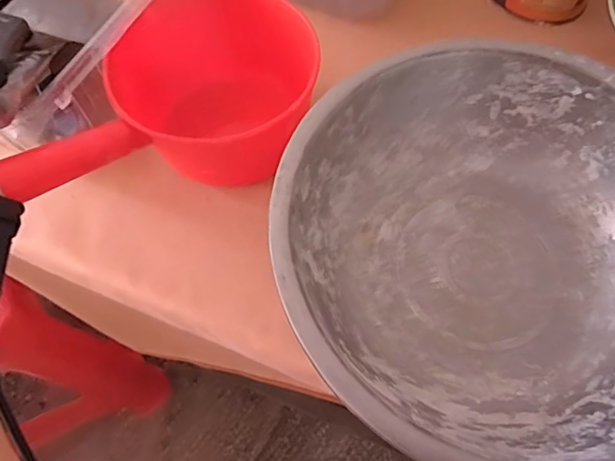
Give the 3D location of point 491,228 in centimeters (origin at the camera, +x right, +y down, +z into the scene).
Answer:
(17.4, -0.2, 42.7)

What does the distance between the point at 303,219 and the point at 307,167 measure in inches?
1.57

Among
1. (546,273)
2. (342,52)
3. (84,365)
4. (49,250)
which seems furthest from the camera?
(84,365)

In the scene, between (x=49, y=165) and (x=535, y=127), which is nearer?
(x=49, y=165)

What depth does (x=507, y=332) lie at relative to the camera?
0.385 m

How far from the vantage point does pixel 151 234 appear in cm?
44.7

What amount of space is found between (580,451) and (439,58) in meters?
0.314

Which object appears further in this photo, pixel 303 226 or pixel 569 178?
pixel 569 178

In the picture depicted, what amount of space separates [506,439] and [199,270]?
0.915ft

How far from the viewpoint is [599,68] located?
1.213 ft

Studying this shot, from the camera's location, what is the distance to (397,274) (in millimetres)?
411

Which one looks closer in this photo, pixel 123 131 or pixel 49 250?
pixel 123 131

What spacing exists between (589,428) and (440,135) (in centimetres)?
27.8

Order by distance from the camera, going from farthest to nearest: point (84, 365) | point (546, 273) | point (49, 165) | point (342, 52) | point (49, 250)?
point (84, 365) > point (342, 52) > point (49, 250) > point (546, 273) > point (49, 165)

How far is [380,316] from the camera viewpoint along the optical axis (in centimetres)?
39.5

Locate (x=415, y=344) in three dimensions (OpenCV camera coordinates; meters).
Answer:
(0.091, 0.095, 0.385)

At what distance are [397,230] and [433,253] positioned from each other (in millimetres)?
39

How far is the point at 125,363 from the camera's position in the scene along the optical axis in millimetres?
882

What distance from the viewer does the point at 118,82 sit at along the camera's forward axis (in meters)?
0.454

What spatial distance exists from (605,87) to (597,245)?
0.462 ft

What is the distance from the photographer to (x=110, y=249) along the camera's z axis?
44.1cm

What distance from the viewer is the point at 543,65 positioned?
0.388 metres

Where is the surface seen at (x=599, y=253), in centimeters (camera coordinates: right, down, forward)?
(26.7, 2.1, 40.6)
